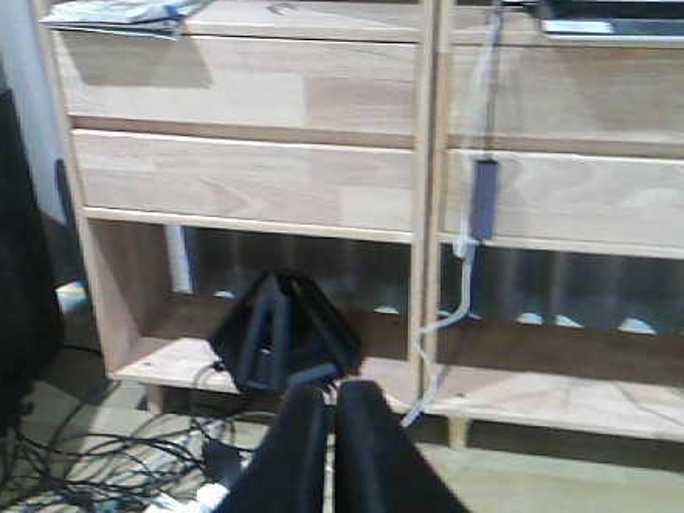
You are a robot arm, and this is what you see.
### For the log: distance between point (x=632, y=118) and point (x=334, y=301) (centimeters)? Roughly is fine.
It comes to 79 centimeters.

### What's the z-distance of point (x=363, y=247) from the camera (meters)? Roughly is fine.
The camera is 1.60 meters from point (x=363, y=247).

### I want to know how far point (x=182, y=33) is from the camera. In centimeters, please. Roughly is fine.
Looks like 110 centimeters.

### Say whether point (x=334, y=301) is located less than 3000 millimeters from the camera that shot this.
yes

